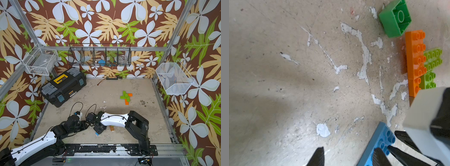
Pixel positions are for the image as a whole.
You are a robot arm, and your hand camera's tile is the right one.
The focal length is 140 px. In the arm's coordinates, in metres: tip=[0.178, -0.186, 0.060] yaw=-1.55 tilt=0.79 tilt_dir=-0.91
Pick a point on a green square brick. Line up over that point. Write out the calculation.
Green square brick: pixel (395, 17)
Where the gripper would land: (315, 131)
Gap right in the picture ≈ 0.092 m
Gap up in the picture ≈ 0.112 m
Picture right, in the arm's axes = (cos(yaw), sin(yaw)) = (cos(-1.55), sin(-1.55)) = (0.021, -1.000)
Picture up, in the arm's axes = (-sin(yaw), cos(yaw)) = (1.000, 0.021)
Move = gap right × picture right + gap up × picture up = 0.092 × (0.021, -1.000) + 0.112 × (1.000, 0.021) = (0.114, -0.090) m
Goal = tip + move = (0.178, -0.186) + (0.114, -0.090) = (0.292, -0.276) m
Distance to move = √(0.114² + (-0.090)²) = 0.145 m
Already lined up (within 0.02 m)? 0.145 ≥ 0.02, so no
